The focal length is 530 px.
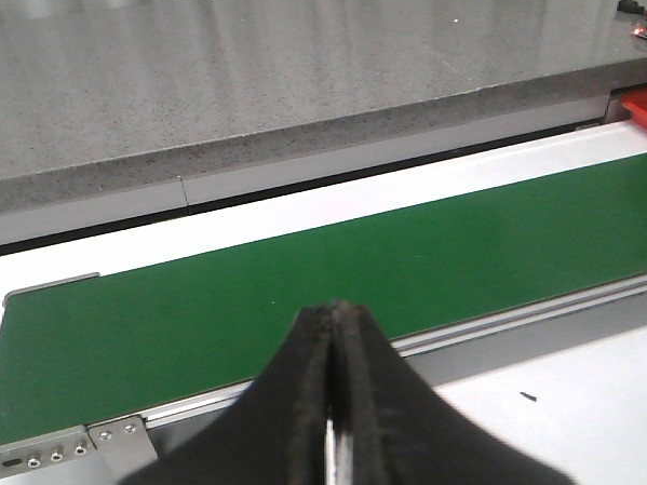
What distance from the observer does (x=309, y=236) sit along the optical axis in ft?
1.62

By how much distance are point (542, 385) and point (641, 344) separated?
102 mm

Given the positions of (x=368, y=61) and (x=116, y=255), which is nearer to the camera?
(x=116, y=255)

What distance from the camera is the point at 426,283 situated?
433 millimetres

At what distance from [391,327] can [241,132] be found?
1.026 feet

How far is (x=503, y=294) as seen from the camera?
41.6cm

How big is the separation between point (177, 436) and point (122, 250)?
259 millimetres

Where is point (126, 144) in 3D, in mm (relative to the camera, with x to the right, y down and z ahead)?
(-221, -111, 596)

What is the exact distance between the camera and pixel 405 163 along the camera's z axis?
69.9 centimetres

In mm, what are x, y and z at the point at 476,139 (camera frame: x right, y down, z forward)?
(205, -137, 703)

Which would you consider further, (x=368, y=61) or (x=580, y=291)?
(x=368, y=61)

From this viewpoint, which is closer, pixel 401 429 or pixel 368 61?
pixel 401 429

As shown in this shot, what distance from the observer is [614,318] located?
1.581ft

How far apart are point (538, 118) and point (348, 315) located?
69.2cm

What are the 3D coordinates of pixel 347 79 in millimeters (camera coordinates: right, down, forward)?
(32, -218, 701)

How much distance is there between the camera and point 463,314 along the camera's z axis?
0.40m

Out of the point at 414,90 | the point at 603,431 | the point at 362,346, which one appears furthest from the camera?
the point at 414,90

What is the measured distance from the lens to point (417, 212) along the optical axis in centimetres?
50.9

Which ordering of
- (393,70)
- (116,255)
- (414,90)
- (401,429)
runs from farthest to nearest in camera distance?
1. (393,70)
2. (414,90)
3. (116,255)
4. (401,429)

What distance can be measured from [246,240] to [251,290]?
0.16m

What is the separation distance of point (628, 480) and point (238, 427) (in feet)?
1.30

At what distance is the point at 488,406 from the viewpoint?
422mm

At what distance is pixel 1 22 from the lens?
1022 mm
